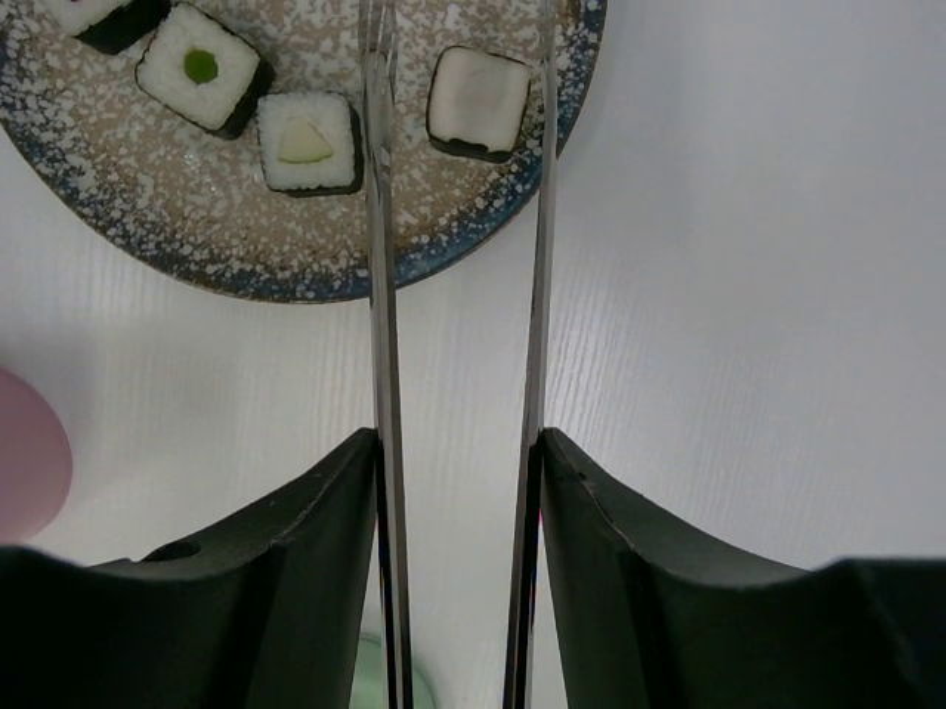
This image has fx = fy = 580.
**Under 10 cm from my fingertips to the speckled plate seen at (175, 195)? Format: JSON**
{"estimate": false}

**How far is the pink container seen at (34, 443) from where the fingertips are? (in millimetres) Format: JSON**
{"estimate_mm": 248}

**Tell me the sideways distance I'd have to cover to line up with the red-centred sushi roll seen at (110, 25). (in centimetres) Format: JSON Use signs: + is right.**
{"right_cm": -14.7}

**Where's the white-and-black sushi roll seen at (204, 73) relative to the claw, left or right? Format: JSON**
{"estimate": "left"}

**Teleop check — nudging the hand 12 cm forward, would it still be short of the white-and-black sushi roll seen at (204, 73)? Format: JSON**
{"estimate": true}

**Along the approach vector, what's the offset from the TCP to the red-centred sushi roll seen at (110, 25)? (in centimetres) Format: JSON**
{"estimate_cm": 18.1}

